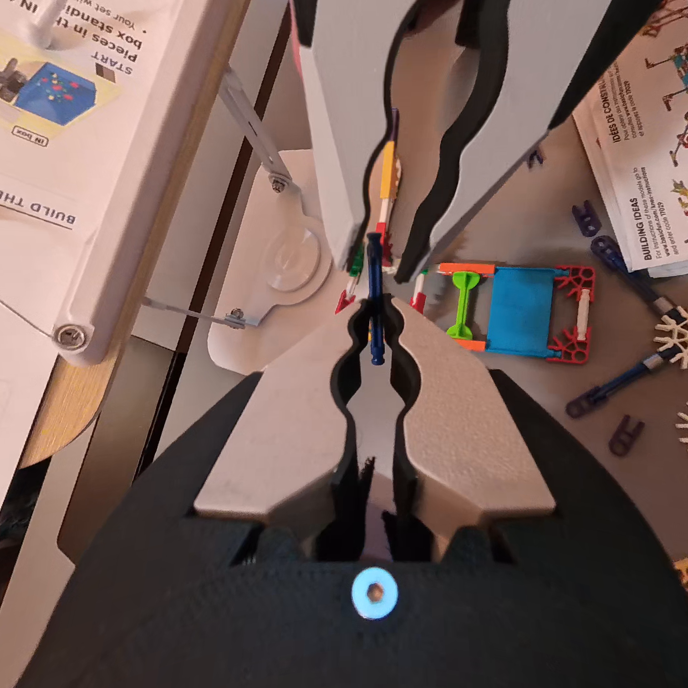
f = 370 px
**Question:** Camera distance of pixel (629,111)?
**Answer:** 20.9 cm

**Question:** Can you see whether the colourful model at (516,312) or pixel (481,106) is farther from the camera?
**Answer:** the colourful model at (516,312)

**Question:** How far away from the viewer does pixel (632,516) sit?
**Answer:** 5.8 cm

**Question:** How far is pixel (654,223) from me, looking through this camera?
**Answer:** 19.5 cm

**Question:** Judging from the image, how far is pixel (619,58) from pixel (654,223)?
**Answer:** 11.3 cm

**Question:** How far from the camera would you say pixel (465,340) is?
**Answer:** 24.2 cm

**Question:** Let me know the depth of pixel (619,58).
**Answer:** 21.3 cm

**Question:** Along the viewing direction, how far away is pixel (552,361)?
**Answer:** 22.6 cm

